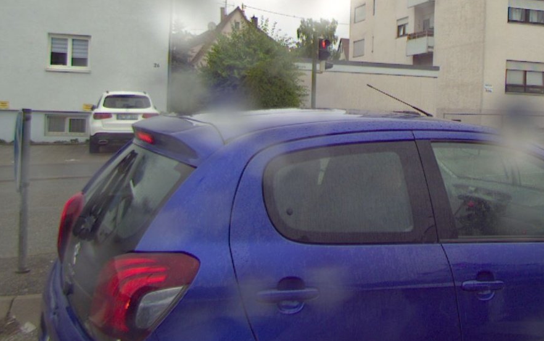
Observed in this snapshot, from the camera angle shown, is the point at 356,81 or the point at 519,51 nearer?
the point at 356,81

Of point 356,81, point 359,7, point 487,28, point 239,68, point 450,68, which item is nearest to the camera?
point 239,68

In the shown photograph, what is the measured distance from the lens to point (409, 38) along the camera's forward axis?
112ft

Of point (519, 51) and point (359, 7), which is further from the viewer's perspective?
point (359, 7)

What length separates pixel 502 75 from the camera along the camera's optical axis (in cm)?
2841

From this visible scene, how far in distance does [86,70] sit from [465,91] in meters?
18.1

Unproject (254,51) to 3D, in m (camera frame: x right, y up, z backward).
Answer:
(-0.49, 3.31, -17.46)

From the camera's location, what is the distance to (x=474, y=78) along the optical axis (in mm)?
28462

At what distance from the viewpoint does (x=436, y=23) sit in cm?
3202

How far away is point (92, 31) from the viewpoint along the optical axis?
2035cm

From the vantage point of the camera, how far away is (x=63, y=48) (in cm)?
2038

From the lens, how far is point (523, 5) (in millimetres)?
28120

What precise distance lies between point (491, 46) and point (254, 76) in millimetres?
16254

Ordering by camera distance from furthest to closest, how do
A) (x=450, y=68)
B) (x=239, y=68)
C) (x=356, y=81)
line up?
(x=450, y=68), (x=356, y=81), (x=239, y=68)

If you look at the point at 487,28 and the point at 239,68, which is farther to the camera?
the point at 487,28

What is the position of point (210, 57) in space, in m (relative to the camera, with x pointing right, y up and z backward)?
(-1.84, 3.34, -18.69)

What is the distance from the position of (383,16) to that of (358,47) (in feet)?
31.6

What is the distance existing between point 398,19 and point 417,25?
207cm

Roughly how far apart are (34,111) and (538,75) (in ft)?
74.9

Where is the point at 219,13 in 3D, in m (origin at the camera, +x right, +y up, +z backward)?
(-5.85, 17.01, -68.05)

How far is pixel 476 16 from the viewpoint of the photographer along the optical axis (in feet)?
92.4

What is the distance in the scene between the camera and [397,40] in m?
36.8

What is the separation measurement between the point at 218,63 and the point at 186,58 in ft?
157
